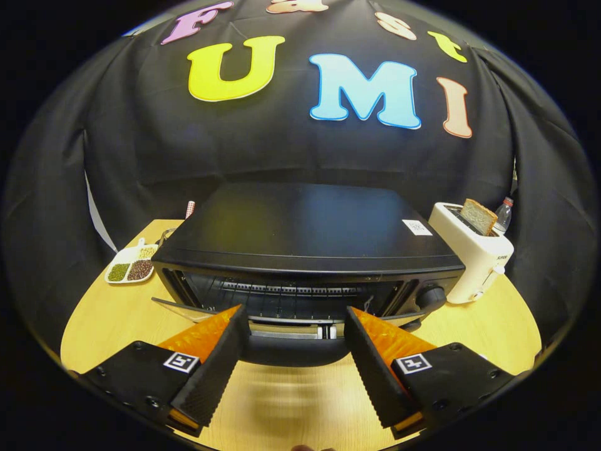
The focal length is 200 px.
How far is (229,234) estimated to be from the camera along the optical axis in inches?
7.71

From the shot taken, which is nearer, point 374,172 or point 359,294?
point 359,294

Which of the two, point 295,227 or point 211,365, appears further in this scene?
point 295,227

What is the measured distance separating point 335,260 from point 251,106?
54.0 cm

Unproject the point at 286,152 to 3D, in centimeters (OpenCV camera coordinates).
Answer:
(-4.0, -23.7, 53.8)

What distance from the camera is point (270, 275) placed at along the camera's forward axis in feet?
0.503

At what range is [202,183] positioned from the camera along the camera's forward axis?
21.60 inches

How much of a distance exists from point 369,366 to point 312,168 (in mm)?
562

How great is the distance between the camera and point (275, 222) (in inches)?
8.75

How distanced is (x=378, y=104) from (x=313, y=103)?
0.203 m

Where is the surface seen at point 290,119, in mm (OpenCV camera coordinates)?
(-30, -340, 493)

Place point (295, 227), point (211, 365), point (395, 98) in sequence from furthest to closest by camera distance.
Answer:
point (395, 98)
point (295, 227)
point (211, 365)

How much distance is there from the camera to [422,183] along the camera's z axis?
0.604m

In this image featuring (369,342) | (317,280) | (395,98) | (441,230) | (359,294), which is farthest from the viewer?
(395,98)

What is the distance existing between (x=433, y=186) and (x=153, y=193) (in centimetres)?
98.5

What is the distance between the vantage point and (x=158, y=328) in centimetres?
22.7

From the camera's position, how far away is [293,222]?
0.224 m

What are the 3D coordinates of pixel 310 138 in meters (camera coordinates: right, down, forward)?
(0.029, -0.282, 0.523)

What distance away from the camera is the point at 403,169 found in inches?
22.76

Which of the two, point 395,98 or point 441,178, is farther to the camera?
point 441,178

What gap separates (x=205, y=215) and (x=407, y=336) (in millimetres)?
247

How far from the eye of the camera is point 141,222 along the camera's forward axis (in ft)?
1.767

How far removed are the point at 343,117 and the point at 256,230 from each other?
1.632 feet
